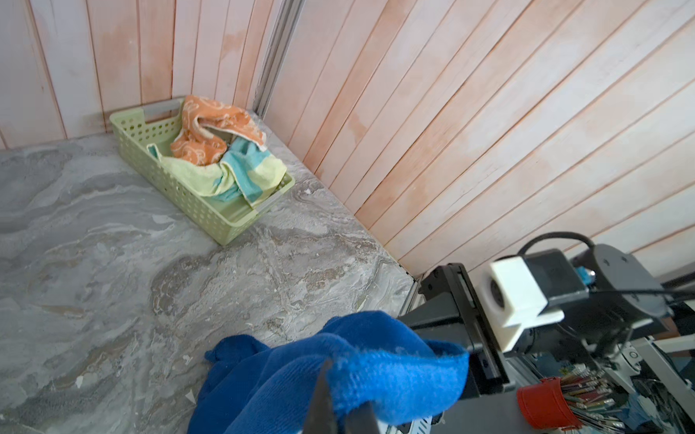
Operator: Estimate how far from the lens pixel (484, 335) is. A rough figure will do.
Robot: Around 222 mm
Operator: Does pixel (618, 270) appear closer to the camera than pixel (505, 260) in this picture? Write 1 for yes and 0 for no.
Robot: 0
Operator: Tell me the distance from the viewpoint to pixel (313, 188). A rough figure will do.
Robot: Around 767 mm
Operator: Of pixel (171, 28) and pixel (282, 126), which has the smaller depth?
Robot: Pixel (171, 28)
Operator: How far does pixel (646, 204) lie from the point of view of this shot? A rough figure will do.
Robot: Around 550 mm
